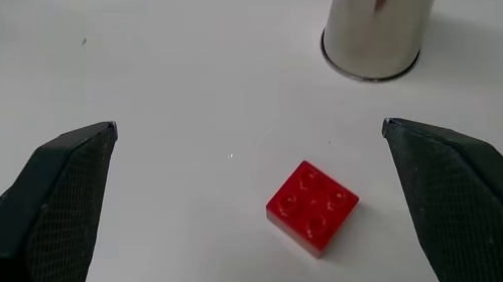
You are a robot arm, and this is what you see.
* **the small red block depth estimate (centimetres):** 17.6
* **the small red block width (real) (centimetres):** 3.1
